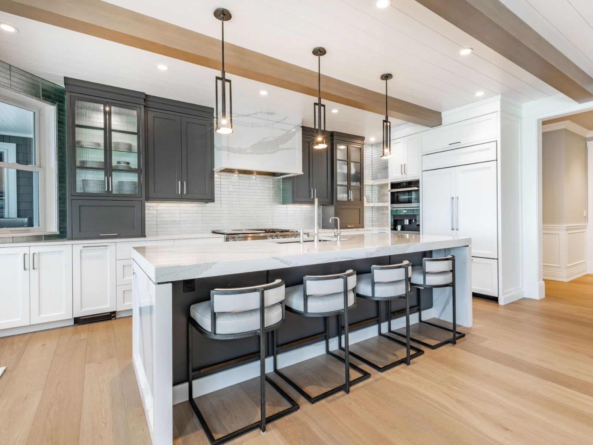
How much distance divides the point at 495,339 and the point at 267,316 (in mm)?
2368

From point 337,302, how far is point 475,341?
5.49ft

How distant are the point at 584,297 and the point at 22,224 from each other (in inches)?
276

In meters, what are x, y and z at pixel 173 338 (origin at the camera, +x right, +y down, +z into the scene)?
(-0.76, 0.72, 2.09)

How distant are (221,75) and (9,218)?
265 cm

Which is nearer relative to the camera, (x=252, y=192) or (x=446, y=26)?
(x=446, y=26)

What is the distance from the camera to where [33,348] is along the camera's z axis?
3.01 metres

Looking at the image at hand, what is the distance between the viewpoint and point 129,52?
119 inches

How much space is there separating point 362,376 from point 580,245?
5.98m

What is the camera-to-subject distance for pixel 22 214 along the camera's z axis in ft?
12.1

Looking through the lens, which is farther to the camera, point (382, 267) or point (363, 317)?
point (363, 317)

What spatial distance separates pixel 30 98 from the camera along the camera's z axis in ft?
11.8

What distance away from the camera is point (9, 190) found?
3.56 metres

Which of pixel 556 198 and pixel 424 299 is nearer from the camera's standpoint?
pixel 424 299

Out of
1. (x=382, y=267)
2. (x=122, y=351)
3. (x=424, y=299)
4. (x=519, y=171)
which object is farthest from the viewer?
(x=519, y=171)

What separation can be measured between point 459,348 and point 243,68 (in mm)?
3108

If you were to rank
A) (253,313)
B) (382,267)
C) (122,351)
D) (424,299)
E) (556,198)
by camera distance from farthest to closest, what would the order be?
(556,198) > (424,299) > (122,351) > (382,267) > (253,313)

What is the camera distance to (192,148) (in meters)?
4.45

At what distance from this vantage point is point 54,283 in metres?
3.48

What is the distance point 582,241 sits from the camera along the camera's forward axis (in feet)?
19.4

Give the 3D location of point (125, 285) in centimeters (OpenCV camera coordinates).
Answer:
(-195, 72, 386)

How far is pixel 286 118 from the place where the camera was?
494cm

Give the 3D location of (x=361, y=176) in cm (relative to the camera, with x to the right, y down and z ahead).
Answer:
(126, -87, 624)
